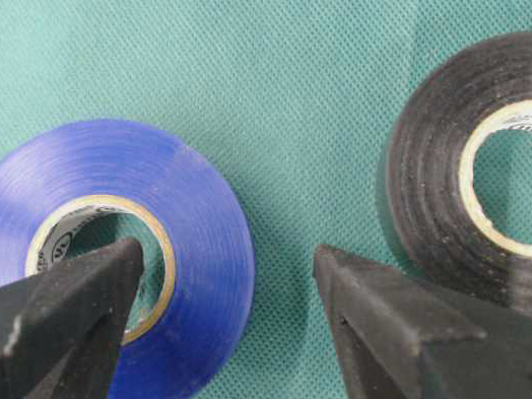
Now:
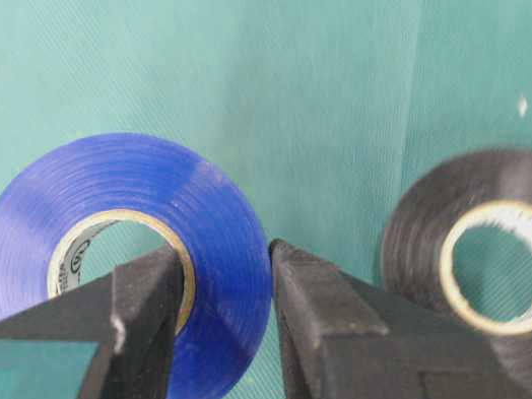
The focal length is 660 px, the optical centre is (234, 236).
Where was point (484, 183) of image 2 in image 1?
[514, 74]
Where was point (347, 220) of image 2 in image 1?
[345, 129]
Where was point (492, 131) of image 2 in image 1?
[522, 12]
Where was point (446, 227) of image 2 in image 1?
[465, 133]
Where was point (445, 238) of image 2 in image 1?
[464, 146]
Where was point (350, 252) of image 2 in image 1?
[349, 167]
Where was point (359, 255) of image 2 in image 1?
[360, 170]
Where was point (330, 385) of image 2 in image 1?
on the gripper
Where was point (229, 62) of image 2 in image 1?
out of view
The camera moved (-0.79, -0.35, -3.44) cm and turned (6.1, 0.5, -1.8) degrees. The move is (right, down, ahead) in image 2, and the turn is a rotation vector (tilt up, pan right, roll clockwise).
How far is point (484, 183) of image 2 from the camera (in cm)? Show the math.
Match in image 1: (514, 74)
Lens distortion: small
Corrected for the turn = (514, 74) rotated by (-6.1, -0.5, 1.8) degrees = (506, 156)
Shift in y = 156 - 183 = -27 px
Pixels from centre = 156 - 236 = -80 px
Depth = (focal length · move down - pixels from centre · move ahead) / shift = (660 · (-0.35) - (-80) · (-3.44)) / (-27) = (-231 - 275.2) / (-27) = -506.2 / (-27) = 18.7 cm
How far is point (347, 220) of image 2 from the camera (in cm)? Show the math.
Match in image 1: (345, 129)
Lens distortion: small
Corrected for the turn = (345, 129) rotated by (-6.1, -0.5, 1.8) degrees = (340, 204)
Shift in y = 204 - 220 = -16 px
Pixels from centre = 204 - 236 = -32 px
Depth = (focal length · move down - pixels from centre · move ahead) / shift = (660 · (-0.35) - (-32) · (-3.44)) / (-16) = (-231 - 110.08) / (-16) = -341.08 / (-16) = 21.3 cm
